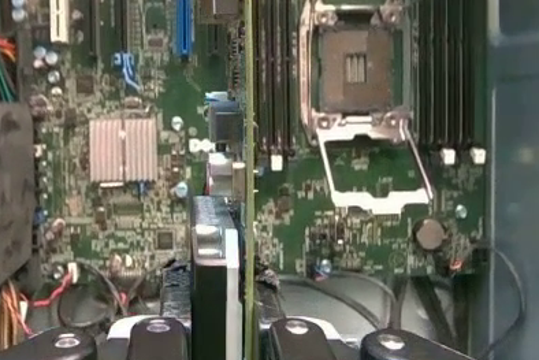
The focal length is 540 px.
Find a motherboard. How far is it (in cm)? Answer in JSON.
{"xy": [367, 36], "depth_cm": 36.4}
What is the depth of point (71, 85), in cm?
36.3
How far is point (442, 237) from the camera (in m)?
0.367
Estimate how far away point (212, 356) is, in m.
0.119
